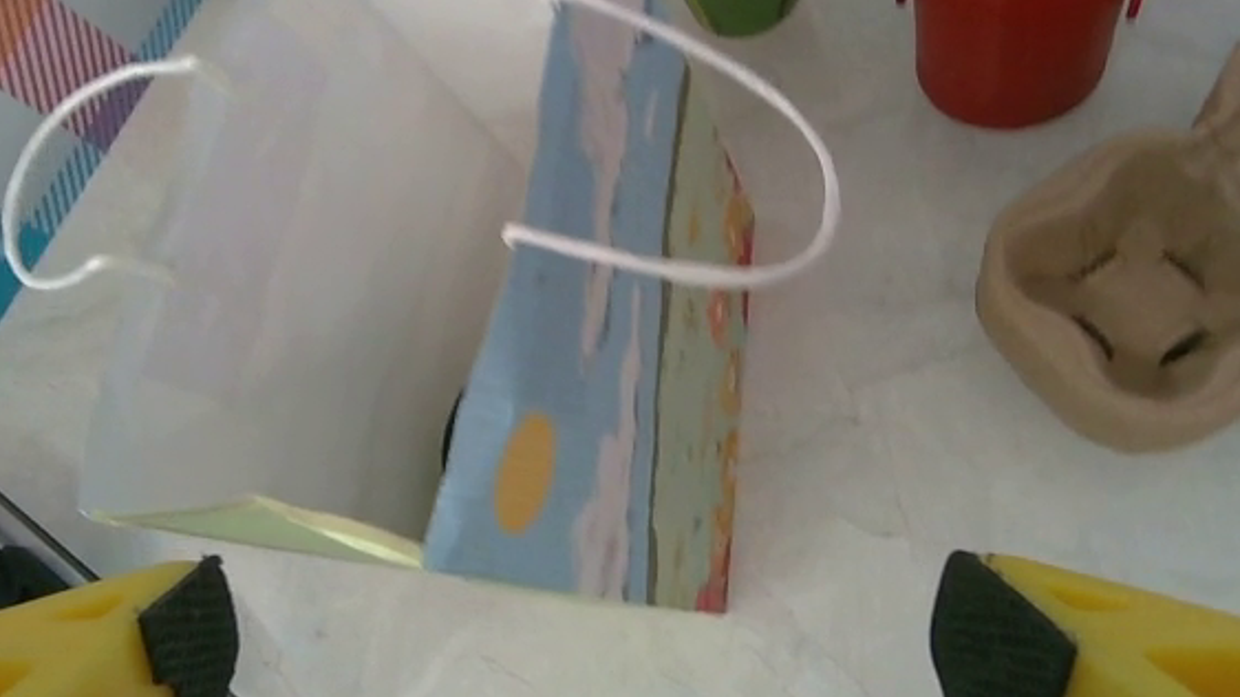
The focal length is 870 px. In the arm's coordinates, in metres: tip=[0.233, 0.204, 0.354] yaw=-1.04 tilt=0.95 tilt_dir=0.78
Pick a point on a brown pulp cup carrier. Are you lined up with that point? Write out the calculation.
Brown pulp cup carrier: at (1128, 283)
Going straight down, the gripper lands at: (834, 665)
Offset right in the picture ≈ 0.141 m
Offset up in the picture ≈ 0.140 m
Picture right, in the arm's axes = (cos(yaw), sin(yaw)) = (cos(-1.04), sin(-1.04)) = (0.506, -0.862)
Picture up, in the arm's axes = (-sin(yaw), cos(yaw)) = (0.862, 0.506)
Move = offset right × picture right + offset up × picture up = 0.141 × (0.506, -0.862) + 0.140 × (0.862, 0.506) = (0.192, -0.051) m
Goal = tip + move = (0.233, 0.204) + (0.192, -0.051) = (0.425, 0.153) m
Length of the move = √(0.192² + (-0.051)²) = 0.199 m
Lined up (within 0.02 m)? 0.199 ≥ 0.02, so no
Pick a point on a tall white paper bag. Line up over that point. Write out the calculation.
Tall white paper bag: at (314, 230)
Going straight down, the gripper lands at: (834, 665)
Offset right in the picture ≈ -0.150 m
Offset up in the picture ≈ 0.146 m
Picture right, in the arm's axes = (cos(yaw), sin(yaw)) = (cos(-1.04), sin(-1.04)) = (0.506, -0.862)
Picture up, in the arm's axes = (-sin(yaw), cos(yaw)) = (0.862, 0.506)
Move = offset right × picture right + offset up × picture up = -0.150 × (0.506, -0.862) + 0.146 × (0.862, 0.506) = (0.050, 0.203) m
Goal = tip + move = (0.233, 0.204) + (0.050, 0.203) = (0.283, 0.407) m
Length of the move = √(0.050² + 0.203²) = 0.209 m
Already lined up (within 0.02 m)? 0.209 ≥ 0.02, so no
